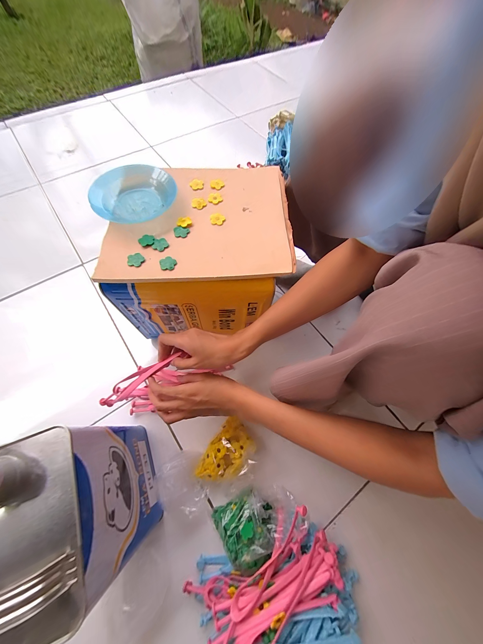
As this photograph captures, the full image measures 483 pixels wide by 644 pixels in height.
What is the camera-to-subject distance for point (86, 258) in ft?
4.17

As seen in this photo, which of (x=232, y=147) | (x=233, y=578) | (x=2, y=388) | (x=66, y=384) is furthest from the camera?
(x=232, y=147)

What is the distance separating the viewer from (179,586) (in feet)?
1.18

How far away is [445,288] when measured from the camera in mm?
140

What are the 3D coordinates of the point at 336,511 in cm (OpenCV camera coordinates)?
(17.2, 34.5, 41.4)

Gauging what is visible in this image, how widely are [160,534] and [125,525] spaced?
0.14 meters

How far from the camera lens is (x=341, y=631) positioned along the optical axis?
307 mm

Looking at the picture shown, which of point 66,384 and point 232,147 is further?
point 232,147

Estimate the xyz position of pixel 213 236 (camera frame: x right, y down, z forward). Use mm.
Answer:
(-44, -132, 352)

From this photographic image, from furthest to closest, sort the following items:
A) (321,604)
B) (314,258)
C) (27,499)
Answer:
(314,258) → (321,604) → (27,499)

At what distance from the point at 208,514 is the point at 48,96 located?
2305 millimetres

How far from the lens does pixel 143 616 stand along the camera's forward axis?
32.6 cm

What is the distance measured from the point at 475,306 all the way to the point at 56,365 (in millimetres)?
866

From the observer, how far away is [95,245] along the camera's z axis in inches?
48.65

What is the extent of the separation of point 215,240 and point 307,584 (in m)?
0.52

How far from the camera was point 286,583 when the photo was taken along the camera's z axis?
1.068 ft

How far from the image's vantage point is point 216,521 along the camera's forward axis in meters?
0.38

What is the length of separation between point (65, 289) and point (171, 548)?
62.6 centimetres

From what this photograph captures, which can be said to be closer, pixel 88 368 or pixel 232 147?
pixel 88 368

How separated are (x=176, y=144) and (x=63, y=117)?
0.49 meters

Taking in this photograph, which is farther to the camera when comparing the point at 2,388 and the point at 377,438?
the point at 2,388

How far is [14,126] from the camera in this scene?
2.786 feet

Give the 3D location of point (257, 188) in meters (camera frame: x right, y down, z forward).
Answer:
(0.028, -0.229, 0.390)
